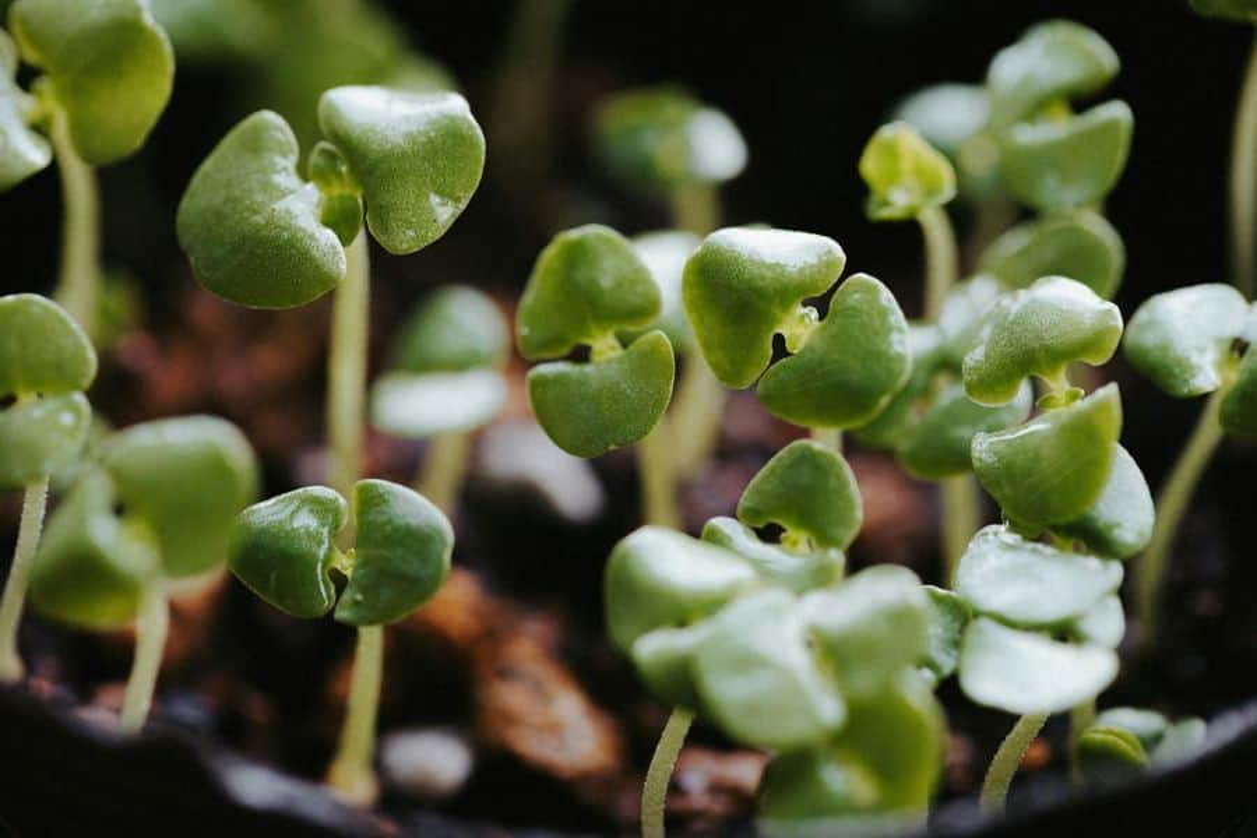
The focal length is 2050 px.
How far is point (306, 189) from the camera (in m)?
0.101
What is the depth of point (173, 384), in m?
0.150
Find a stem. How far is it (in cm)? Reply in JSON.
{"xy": [349, 369], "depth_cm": 12.4}
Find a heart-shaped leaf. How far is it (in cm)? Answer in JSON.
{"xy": [259, 221], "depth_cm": 9.9}
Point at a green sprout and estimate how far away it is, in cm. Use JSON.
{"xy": [368, 595], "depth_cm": 9.7}
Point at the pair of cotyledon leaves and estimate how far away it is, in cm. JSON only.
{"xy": [323, 212], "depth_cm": 10.2}
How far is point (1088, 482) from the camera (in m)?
0.092
